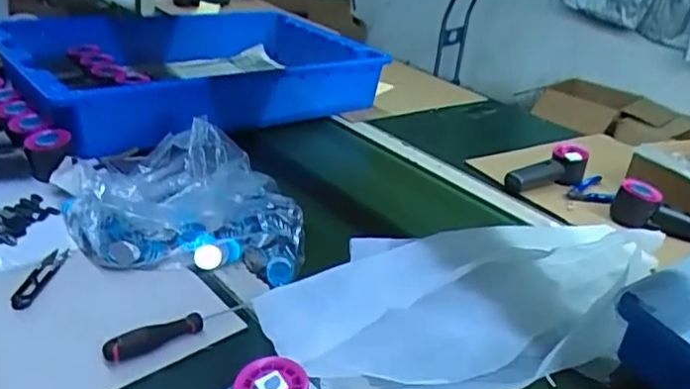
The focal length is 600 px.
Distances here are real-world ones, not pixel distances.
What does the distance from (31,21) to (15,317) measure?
0.88 metres

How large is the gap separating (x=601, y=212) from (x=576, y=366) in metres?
0.38

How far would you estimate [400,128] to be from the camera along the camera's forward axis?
119.5 centimetres

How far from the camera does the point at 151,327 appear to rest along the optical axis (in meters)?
0.56

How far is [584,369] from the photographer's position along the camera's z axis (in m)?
0.61

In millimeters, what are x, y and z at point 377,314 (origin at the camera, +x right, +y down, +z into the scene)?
(31, 114, 569)

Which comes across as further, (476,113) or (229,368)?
(476,113)

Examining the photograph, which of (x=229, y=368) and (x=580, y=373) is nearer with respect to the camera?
(x=229, y=368)

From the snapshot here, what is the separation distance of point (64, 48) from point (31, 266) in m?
0.63

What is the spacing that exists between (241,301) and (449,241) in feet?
0.82

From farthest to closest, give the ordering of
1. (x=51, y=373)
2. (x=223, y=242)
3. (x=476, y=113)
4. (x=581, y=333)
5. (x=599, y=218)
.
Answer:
(x=476, y=113) → (x=599, y=218) → (x=223, y=242) → (x=581, y=333) → (x=51, y=373)

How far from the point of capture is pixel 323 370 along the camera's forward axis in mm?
530

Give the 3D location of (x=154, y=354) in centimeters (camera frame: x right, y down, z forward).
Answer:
(-17.5, 14.8, 55.2)

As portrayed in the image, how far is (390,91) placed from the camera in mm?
1320

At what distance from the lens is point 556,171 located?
972 millimetres

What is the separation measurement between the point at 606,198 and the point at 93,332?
0.77 meters

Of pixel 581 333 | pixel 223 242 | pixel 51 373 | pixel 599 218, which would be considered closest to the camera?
pixel 51 373

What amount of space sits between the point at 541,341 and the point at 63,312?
48.6 centimetres

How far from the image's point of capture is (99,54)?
3.721 feet

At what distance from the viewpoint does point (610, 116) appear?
99.17 inches

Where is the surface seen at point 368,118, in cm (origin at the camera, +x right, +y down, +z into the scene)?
(4.6, -14.9, 117.2)

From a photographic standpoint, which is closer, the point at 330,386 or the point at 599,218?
the point at 330,386

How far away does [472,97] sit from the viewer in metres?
1.41
